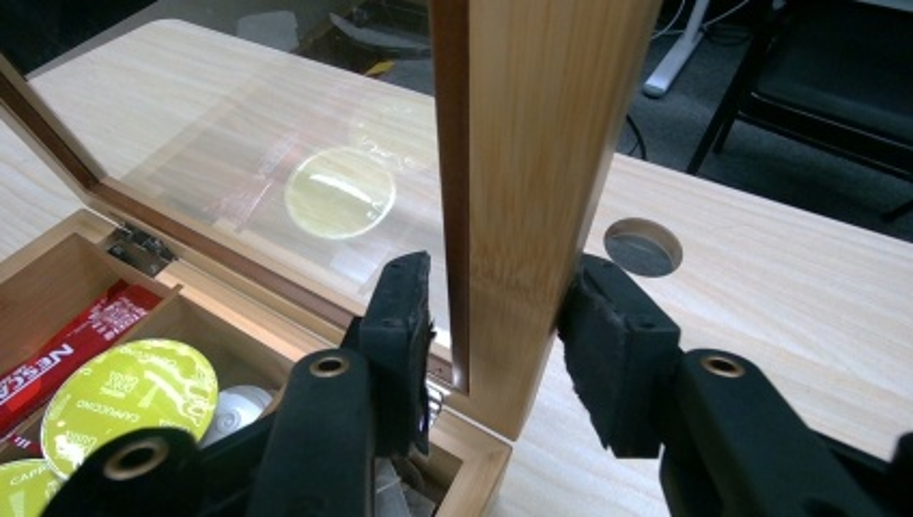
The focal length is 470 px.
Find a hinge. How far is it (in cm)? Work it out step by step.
Pixel: (138, 248)
Endpoints: (134, 267), (150, 235)
Apparent span = √((150 - 134)² + (267 - 235)²) = 36 px
Actual span ≈ 1.6 cm
Distance from the camera = focal length × actual span / apparent span = 470 × 1.6 / 36 = 20.9 cm
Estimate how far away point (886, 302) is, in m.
0.276
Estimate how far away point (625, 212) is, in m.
0.323
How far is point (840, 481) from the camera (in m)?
0.048
